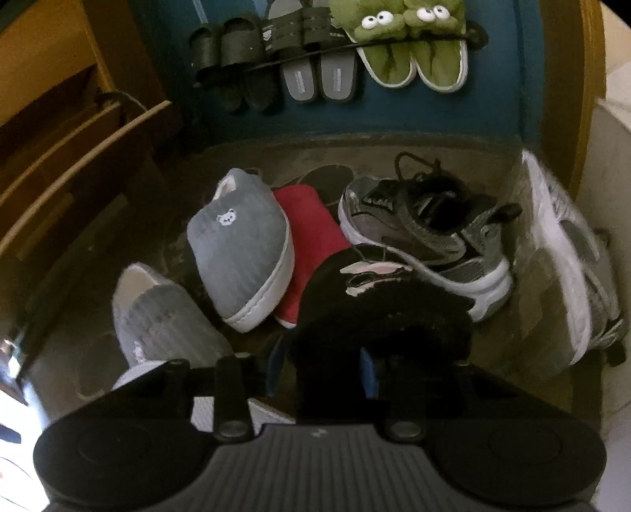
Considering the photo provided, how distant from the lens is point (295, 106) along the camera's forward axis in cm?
60.9

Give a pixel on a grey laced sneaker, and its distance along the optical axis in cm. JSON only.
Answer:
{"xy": [426, 236], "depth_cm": 23.3}

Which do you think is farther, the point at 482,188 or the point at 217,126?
the point at 217,126

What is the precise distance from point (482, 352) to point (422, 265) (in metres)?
0.098

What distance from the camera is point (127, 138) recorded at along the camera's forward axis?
0.354 meters

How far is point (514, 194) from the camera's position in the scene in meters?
0.250

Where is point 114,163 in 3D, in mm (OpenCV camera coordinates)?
(-336, -180, 375)

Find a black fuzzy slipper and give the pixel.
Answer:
(379, 311)

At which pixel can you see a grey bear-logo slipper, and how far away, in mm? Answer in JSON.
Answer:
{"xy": [241, 252], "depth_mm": 278}

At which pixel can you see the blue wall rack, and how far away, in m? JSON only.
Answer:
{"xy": [493, 79], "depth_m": 0.387}

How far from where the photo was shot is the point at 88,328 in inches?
15.38

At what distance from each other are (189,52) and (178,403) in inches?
32.87

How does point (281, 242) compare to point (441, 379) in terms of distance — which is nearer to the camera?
point (441, 379)

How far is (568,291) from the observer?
15.2 cm

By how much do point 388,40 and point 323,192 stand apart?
1.023 ft

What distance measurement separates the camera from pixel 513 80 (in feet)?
1.208

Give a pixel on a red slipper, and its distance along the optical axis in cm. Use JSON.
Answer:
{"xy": [312, 236], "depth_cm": 33.4}

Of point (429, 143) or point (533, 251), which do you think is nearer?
point (533, 251)

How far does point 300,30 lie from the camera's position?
1.373 ft

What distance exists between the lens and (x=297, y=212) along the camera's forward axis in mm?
369

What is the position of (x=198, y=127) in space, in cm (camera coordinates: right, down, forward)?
(-35.1, -42.5, 73.5)

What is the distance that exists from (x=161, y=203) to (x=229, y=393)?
683mm

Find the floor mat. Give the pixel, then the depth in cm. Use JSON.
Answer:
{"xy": [393, 149], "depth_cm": 51.6}
